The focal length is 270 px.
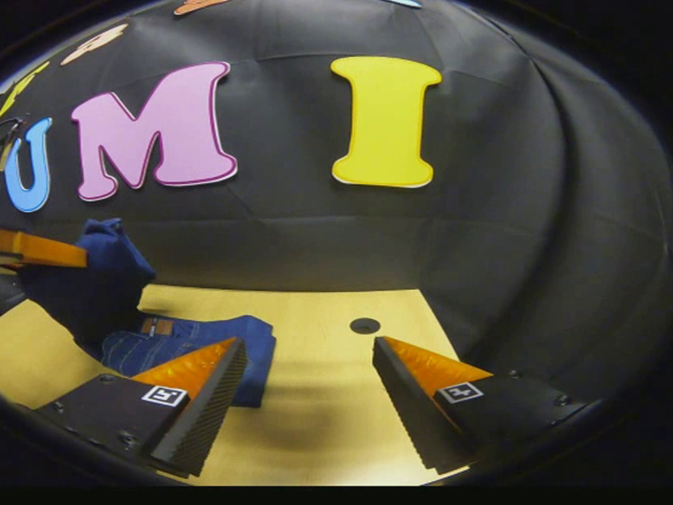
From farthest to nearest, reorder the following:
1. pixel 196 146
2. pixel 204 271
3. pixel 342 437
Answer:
pixel 204 271 → pixel 196 146 → pixel 342 437

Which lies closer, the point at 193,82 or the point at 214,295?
the point at 193,82

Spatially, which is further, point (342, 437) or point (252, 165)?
point (252, 165)

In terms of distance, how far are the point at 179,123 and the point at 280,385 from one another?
530mm

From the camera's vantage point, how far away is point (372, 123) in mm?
360

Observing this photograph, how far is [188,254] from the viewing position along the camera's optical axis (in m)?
0.492

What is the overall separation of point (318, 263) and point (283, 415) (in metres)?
0.332

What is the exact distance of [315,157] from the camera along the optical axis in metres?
0.397

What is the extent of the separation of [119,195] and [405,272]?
2.101 feet

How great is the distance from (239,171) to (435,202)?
1.152 ft

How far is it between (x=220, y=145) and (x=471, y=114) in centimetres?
43.9

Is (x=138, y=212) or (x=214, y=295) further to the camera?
(x=214, y=295)

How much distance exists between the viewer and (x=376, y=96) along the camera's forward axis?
335 mm

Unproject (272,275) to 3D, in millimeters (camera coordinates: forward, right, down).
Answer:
(536, -135, 56)

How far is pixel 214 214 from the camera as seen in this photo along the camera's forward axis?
17.18 inches

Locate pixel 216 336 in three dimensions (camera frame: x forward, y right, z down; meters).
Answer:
(0.433, -0.224, 0.186)

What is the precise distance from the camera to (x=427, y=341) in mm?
425

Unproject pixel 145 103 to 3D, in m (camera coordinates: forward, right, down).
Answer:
(0.300, -0.344, -0.316)

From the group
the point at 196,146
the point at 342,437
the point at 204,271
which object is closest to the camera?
the point at 342,437

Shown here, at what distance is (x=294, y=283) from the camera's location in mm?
553

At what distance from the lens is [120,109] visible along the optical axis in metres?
0.291

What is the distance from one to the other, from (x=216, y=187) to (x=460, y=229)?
1.515 feet

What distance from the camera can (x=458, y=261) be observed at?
0.492 meters
